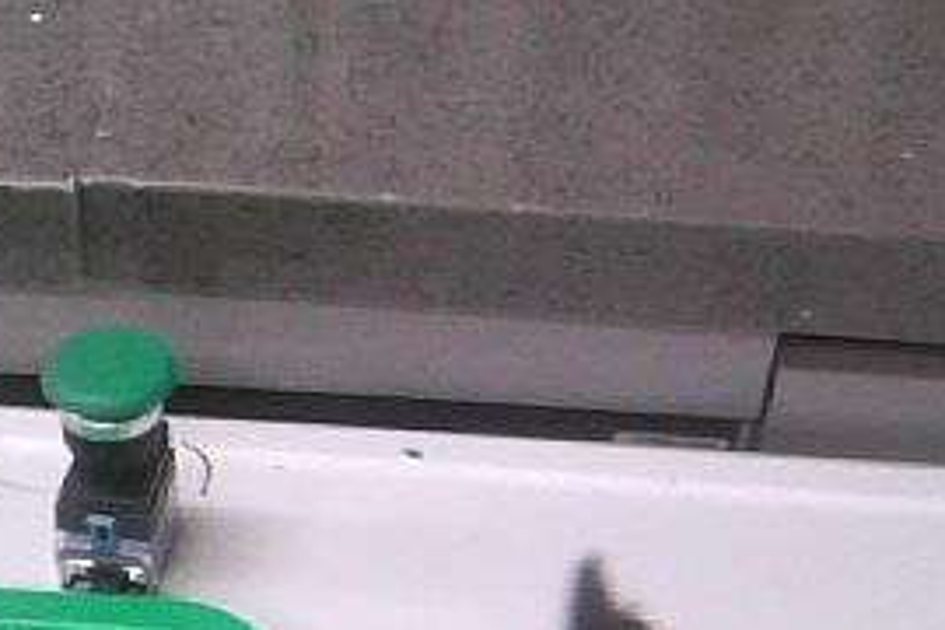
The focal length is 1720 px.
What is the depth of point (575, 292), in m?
0.541
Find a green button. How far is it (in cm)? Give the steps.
Location: (110, 376)
Edges: (43, 374), (176, 374)
Size in the image = 176 - 43 = 133 px
True size ≈ 3.7 cm
Depth = focal length × true size / size in the image = 1720 × 3.7 / 133 = 47.8 cm
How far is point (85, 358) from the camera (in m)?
0.490
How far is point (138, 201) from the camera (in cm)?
53.4
